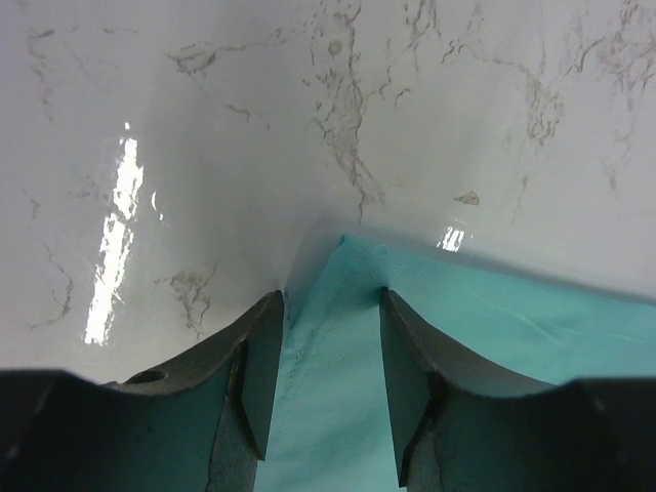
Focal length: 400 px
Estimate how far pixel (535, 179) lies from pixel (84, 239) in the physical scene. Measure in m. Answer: Close to 0.170 meters.
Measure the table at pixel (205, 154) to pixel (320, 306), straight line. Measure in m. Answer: Around 0.070 meters, point to point.
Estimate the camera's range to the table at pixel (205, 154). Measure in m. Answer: Around 0.126 meters.
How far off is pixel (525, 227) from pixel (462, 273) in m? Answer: Looks like 0.035 meters.
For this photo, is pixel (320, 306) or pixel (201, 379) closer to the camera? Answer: Pixel (201, 379) is in front.
